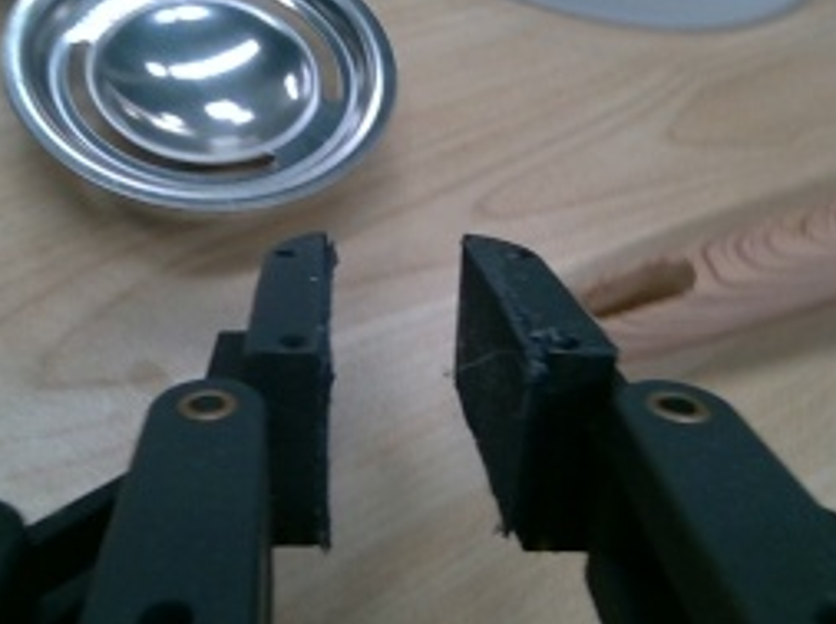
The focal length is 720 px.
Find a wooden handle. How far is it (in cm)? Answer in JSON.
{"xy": [817, 255], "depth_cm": 12.8}
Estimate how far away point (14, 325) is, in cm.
11.6
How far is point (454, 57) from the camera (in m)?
0.168
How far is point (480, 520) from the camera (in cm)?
11.4
